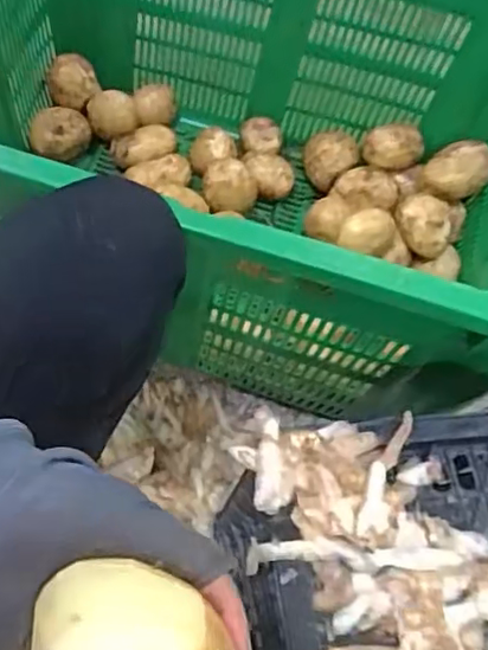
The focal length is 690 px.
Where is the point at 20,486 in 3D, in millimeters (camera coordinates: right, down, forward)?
(-91, 65, 268)

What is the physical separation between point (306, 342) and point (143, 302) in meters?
0.274

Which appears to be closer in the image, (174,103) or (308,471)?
(308,471)

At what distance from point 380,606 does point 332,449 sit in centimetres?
10.8

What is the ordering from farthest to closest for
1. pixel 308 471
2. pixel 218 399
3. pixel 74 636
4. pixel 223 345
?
pixel 218 399 → pixel 223 345 → pixel 308 471 → pixel 74 636

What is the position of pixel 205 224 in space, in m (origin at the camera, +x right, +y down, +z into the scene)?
(-0.031, -0.075, 0.512)

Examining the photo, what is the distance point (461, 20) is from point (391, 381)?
44.7 centimetres

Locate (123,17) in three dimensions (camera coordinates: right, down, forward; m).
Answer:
(-0.172, -0.432, 0.945)

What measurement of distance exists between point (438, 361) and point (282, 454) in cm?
21.0

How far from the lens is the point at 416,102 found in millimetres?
959

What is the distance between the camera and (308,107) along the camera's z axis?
3.275ft

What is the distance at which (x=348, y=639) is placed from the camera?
0.481 meters

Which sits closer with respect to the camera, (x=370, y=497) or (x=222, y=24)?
(x=370, y=497)

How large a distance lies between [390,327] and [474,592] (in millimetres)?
205

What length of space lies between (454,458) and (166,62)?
2.335 ft

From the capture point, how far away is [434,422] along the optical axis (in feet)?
1.760

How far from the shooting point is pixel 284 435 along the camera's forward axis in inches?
20.21

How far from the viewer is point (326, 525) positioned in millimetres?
501

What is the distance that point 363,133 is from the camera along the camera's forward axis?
100.8 centimetres

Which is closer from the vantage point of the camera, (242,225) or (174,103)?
(242,225)

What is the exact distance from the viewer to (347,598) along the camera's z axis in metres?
0.490

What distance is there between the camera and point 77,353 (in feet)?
1.357

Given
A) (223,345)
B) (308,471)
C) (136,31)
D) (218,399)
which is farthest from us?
(136,31)
